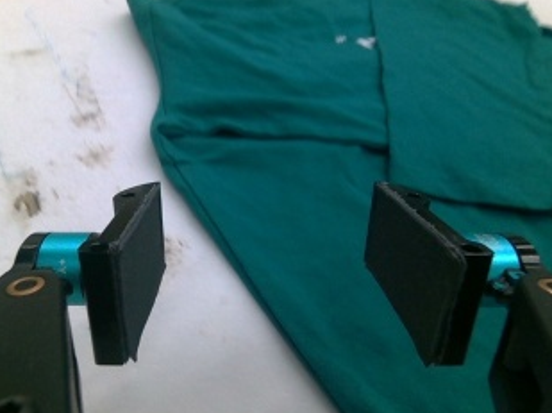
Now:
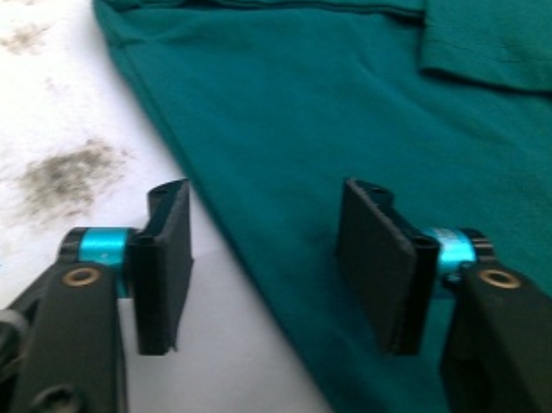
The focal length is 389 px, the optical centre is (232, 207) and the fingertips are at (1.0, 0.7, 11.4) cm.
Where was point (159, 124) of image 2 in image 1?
[208, 223]
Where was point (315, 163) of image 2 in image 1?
[322, 252]
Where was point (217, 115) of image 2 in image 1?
[248, 216]
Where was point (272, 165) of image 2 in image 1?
[291, 253]
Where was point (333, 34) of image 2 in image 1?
[326, 160]
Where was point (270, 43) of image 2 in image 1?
[281, 165]
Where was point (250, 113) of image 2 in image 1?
[272, 215]
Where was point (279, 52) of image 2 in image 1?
[288, 172]
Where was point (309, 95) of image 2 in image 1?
[313, 203]
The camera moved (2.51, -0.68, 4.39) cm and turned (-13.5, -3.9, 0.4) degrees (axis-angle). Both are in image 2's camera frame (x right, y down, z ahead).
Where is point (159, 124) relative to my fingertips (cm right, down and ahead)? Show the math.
Match in image 1: (208, 223)
Lens distortion: small
Without the rotation = (208, 223) rotated by (13.5, 3.9, -0.4) degrees = (234, 130)
Shift in x = 234 − 159 = 75 px
Pixels from centre = 234 − 232 = 2 px
Depth = (focal length × move right − pixels from centre × move ahead) ÷ shift = (389 × 2.51 − 2 × 4.39) ÷ 75 = (976.39 − 8.78) ÷ 75 = 967.61 ÷ 75 = 12.9 cm
Right of the camera = (x − centre x) × depth ÷ focal length = (159 − 232) × 12.9 ÷ 389 = -2.4 cm
Down from the camera = (y − centre y) × depth ÷ focal length = (124 − 207) × 12.9 ÷ 389 = -2.8 cm
Offset = (right, down, depth) − fingertips = (-2.4, -2.8, 12.9) − (1.0, 0.7, 11.4) = (-3.4, -3.5, 1.5) cm
Between the fingers? no
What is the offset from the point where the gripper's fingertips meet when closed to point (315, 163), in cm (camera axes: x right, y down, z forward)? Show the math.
Match in image 1: (322, 252)
Lens distortion: small
Without the rotation = (322, 252) rotated by (13.5, 3.9, -0.4) degrees = (351, 159)
Shift in x = 351 − 315 = 36 px
Pixels from centre = 351 − 232 = 119 px
Depth = (focal length × move right − pixels from centre × move ahead) ÷ shift = (389 × 2.51 − 119 × 4.39) ÷ 36 = (976.39 − 522.41) ÷ 36 = 453.98 ÷ 36 = 12.6 cm
Right of the camera = (x − centre x) × depth ÷ focal length = (315 − 232) × 12.6 ÷ 389 = 2.7 cm
Down from the camera = (y − centre y) × depth ÷ focal length = (163 − 207) × 12.6 ÷ 389 = -1.4 cm
Offset = (right, down, depth) − fingertips = (2.7, -1.4, 12.6) − (1.0, 0.7, 11.4) = (1.7, -2.1, 1.2) cm
Between the fingers? no
